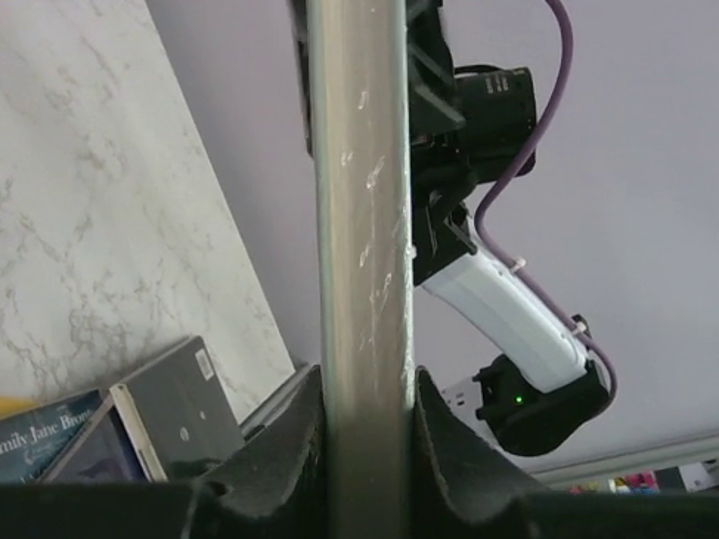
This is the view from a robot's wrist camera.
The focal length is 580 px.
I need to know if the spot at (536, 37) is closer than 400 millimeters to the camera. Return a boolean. false
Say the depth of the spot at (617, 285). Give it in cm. around 84.1 centimeters
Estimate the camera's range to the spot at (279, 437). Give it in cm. around 9.1 centimeters
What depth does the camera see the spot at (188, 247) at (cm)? around 79.8 centimeters
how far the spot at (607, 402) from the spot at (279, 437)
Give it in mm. around 492 millimeters
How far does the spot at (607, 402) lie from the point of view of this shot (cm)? around 51.2 centimeters
